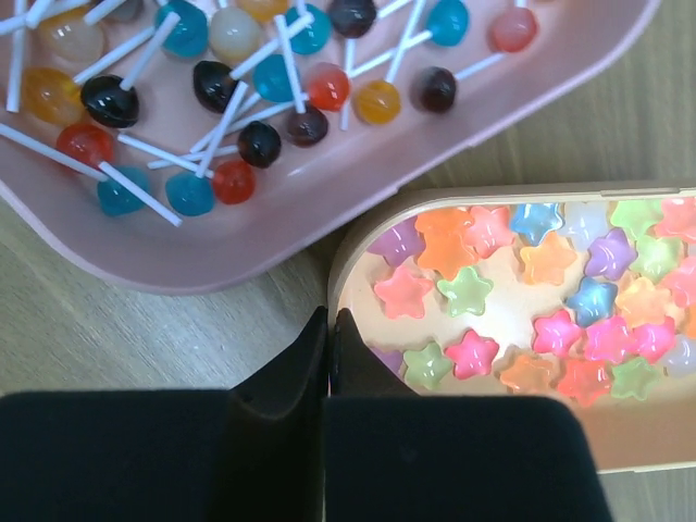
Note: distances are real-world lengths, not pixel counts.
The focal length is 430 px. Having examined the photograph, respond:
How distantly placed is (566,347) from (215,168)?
15.8 cm

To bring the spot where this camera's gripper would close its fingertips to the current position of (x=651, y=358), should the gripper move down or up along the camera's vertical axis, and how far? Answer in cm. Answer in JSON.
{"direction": "down", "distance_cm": 2.3}

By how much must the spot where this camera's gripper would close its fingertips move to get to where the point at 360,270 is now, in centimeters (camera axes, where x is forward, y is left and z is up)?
(1.0, -1.0, 1.7)

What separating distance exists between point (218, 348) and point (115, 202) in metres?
0.07

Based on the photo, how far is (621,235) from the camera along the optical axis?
0.17 m

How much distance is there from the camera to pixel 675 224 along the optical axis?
0.556 feet

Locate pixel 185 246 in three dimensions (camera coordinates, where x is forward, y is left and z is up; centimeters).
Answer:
(13.4, 5.2, 0.6)

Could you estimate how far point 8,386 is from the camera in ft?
0.50

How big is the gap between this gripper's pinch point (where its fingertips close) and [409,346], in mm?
41

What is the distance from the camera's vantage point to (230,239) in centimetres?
13.8

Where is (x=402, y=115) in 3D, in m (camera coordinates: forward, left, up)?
(0.149, -0.018, 0.053)

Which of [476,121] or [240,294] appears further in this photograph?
[240,294]

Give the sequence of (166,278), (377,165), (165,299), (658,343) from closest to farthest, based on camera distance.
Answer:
(166,278), (377,165), (165,299), (658,343)

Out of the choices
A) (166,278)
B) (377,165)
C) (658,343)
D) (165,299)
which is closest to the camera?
(166,278)

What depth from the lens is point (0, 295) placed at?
14.1cm

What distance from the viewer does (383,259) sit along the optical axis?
16.0 cm

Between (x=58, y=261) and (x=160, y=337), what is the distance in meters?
0.04

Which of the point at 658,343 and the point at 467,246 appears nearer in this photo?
the point at 467,246

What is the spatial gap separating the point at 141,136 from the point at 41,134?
0.03m

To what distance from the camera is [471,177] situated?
0.18 meters

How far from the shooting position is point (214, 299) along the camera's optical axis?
0.538 ft

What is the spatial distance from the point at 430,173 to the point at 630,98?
101 millimetres

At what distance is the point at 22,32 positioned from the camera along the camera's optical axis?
0.10 m

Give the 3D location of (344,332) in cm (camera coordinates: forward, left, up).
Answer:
(11.8, 0.2, -1.8)

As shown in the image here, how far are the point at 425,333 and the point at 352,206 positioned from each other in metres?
0.07

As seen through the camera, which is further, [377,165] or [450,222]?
[450,222]

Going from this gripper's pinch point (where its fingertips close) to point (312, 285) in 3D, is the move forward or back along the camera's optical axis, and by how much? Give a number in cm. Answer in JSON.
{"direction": "forward", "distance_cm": 2.5}
